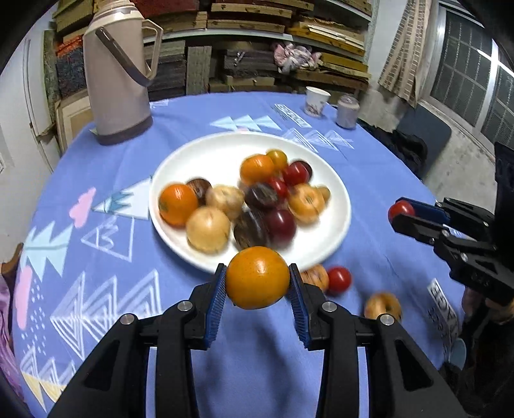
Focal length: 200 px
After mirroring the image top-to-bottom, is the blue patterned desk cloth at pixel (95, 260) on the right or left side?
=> left
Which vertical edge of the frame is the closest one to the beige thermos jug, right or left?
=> left
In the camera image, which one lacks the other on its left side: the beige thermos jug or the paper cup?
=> the beige thermos jug
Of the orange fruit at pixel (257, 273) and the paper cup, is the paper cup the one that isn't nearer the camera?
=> yes
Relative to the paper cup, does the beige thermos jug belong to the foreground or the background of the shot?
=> the foreground
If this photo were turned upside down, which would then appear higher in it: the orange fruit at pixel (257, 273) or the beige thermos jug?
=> the orange fruit
